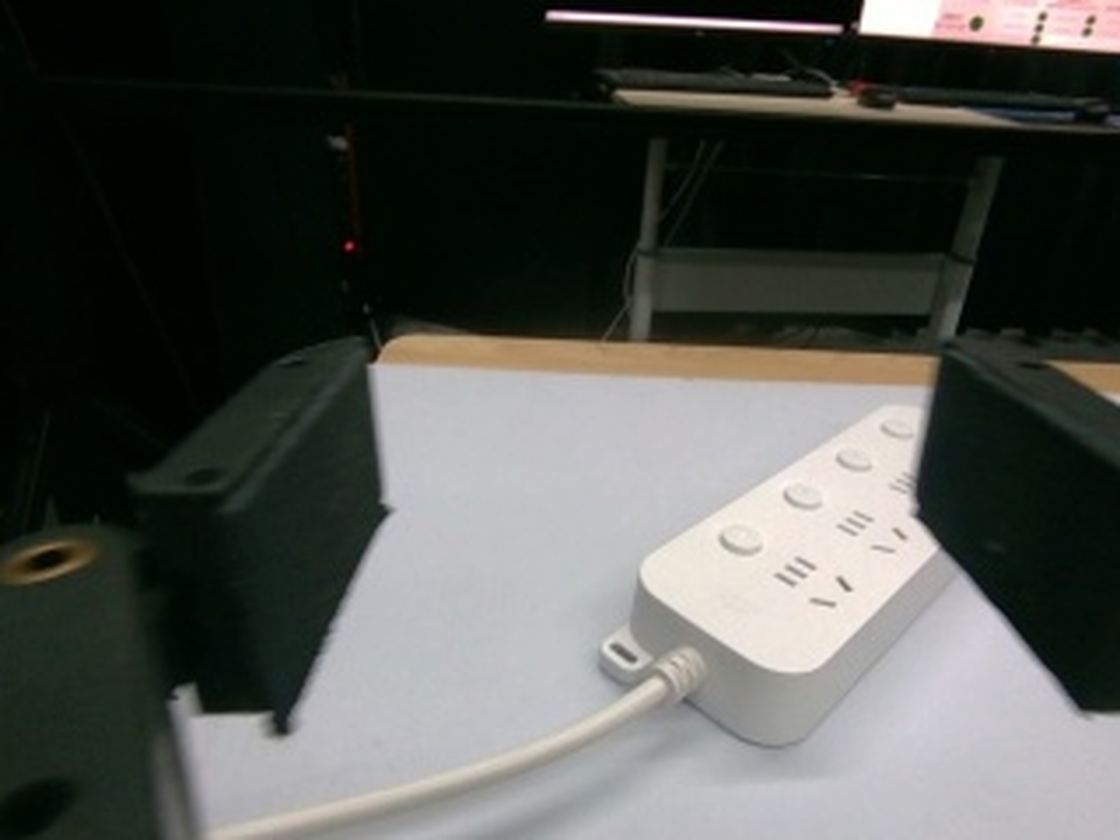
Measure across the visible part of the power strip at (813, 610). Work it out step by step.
Actual size ~ 7.9 cm
Endpoints: (741, 498), (857, 678)
Apparent size = sqrt((857 - 741)**2 + (678 - 498)**2) = 214 px
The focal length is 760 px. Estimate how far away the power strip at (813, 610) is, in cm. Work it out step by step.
Distance from the camera = focal length * actual size / apparent size = 760 * 7.9 / 214 = 28.1 cm
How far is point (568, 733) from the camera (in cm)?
21.4
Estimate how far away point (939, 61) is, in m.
1.670
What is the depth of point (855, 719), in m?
0.252
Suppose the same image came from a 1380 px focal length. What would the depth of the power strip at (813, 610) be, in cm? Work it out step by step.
Distance from the camera = focal length * actual size / apparent size = 1380 * 7.9 / 214 = 50.9 cm
